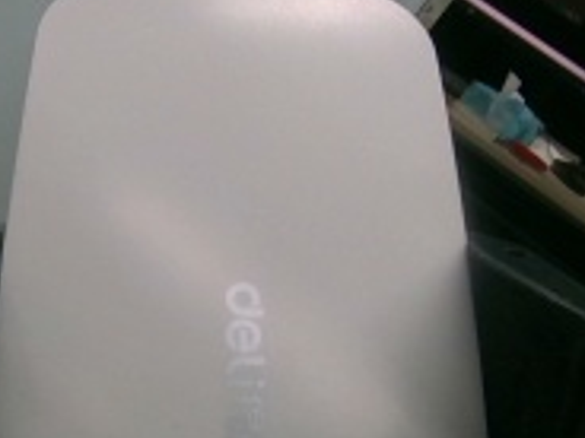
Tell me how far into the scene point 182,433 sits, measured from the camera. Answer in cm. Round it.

Around 8 cm

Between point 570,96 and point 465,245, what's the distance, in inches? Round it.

Around 59 in

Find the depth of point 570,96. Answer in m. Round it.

Around 1.48 m

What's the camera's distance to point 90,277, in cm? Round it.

Around 9 cm

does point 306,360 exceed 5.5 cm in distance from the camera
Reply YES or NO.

YES

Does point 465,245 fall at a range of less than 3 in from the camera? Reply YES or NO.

NO

